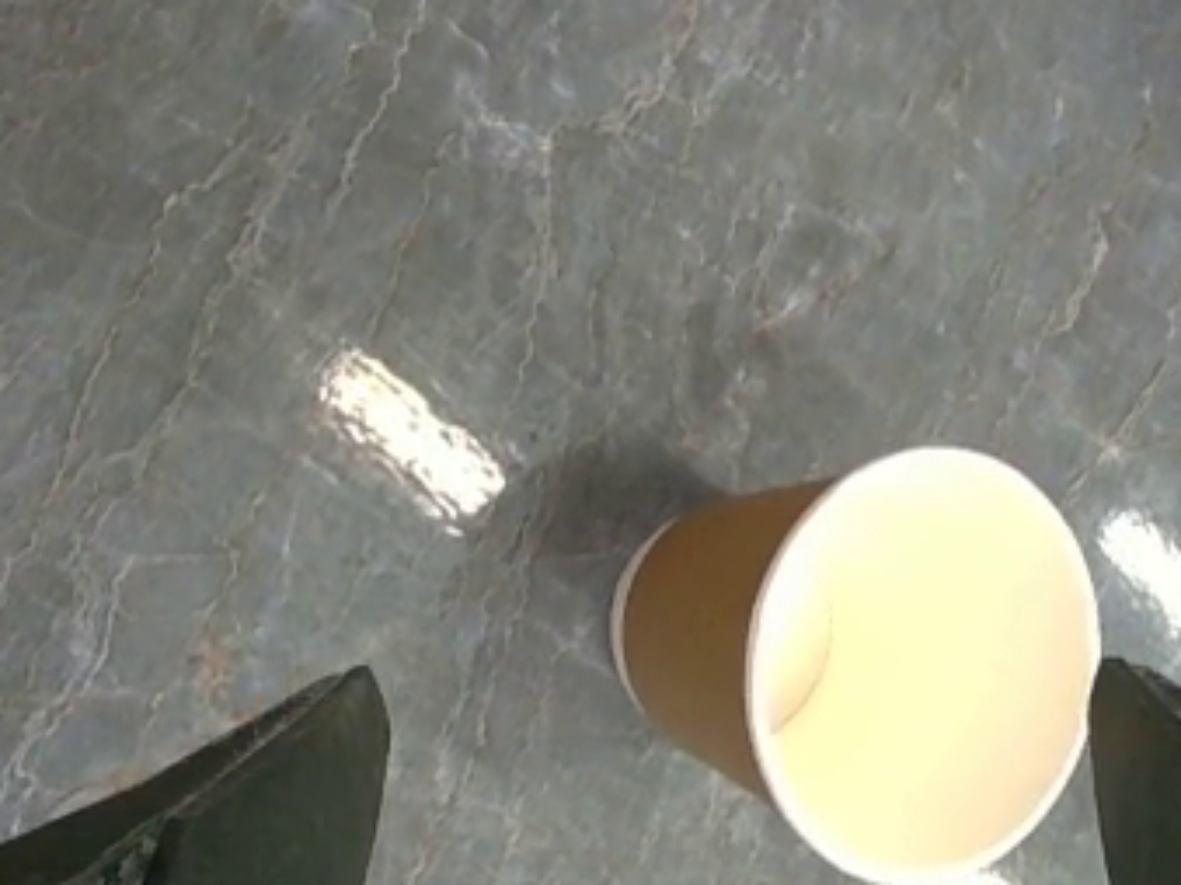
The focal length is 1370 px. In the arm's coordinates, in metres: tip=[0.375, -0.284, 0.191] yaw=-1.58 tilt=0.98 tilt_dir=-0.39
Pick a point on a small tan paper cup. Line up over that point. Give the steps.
Small tan paper cup: pixel (872, 646)
Where the gripper would land: (357, 621)
Offset right in the picture ≈ 0.126 m
Offset up in the picture ≈ -0.010 m
Picture right, in the arm's axes = (cos(yaw), sin(yaw)) = (cos(-1.58), sin(-1.58)) = (-0.009, -1.000)
Picture up, in the arm's axes = (-sin(yaw), cos(yaw)) = (1.000, -0.009)
Move = offset right * picture right + offset up * picture up = 0.126 * (-0.009, -1.000) + (-0.010) * (1.000, -0.009) = (-0.011, -0.126) m
New position = tip + move = (0.375, -0.284) + (-0.011, -0.126) = (0.364, -0.410) m
Length of the move = sqrt((-0.011)^2 + (-0.126)^2) = 0.126 m
Lined up to begin with (within 0.02 m)? 0.126 >= 0.02, so no
